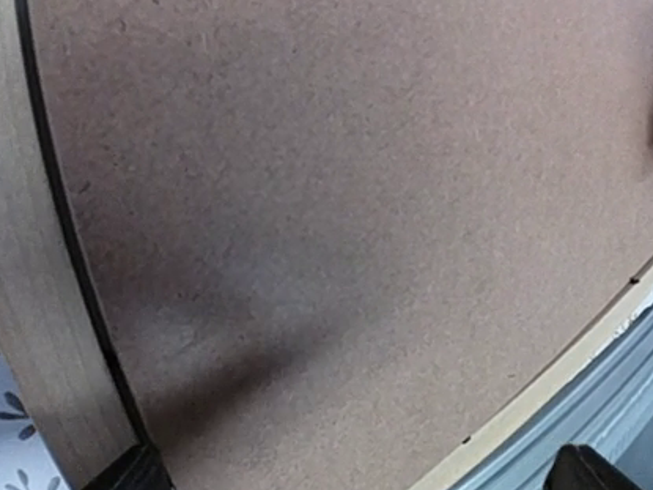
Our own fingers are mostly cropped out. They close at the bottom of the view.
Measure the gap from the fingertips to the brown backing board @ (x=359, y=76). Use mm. The straight-line distance between the gripper tips and the brown backing board @ (x=359, y=76) is 88 millimetres.
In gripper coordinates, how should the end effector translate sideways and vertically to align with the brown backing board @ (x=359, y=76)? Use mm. In the gripper's frame, pointing the fingers straight at the brown backing board @ (x=359, y=76) calls for a shift of 1 millimetre to the left and 61 millimetres up.
